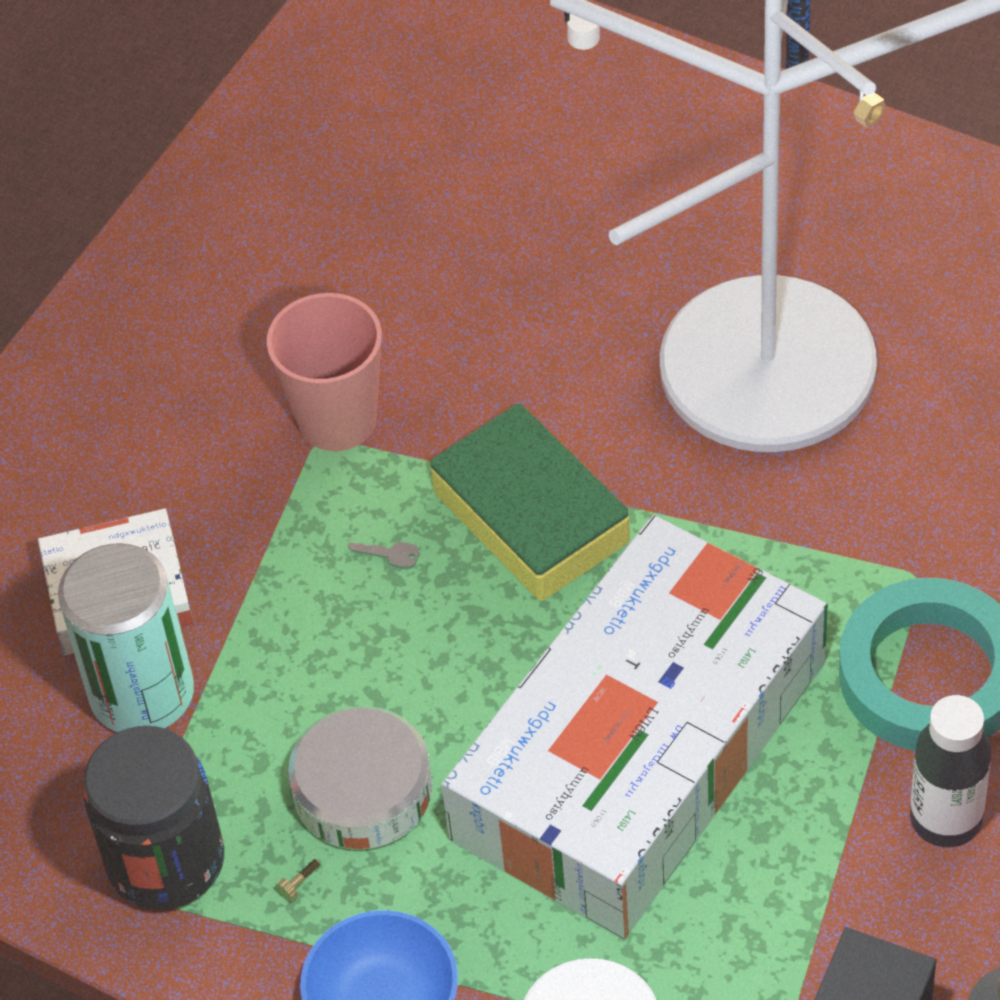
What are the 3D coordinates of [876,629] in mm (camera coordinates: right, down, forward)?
(232, 80, 1954)

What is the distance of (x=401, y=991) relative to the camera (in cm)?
185.0

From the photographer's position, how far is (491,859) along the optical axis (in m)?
1.894

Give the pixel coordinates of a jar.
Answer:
(153, 817)

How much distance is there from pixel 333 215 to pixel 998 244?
0.460 metres

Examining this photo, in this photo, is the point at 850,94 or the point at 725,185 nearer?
the point at 725,185

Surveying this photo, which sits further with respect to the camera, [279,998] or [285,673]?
[285,673]

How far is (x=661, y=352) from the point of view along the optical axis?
210.8cm

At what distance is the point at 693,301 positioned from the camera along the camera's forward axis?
2130mm

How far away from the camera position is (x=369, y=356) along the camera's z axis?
2022 mm

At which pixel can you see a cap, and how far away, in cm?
(582, 33), 194.0 cm

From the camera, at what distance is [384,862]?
1905 millimetres

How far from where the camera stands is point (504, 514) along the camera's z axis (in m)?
2.008

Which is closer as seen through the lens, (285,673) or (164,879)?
(164,879)

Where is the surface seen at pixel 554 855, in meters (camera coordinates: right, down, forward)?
(0.032, 0.206, 1.836)

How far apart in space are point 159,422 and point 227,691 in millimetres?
223

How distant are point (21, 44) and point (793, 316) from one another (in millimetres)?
1325

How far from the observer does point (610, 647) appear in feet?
6.251

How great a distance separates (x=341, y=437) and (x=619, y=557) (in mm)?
233
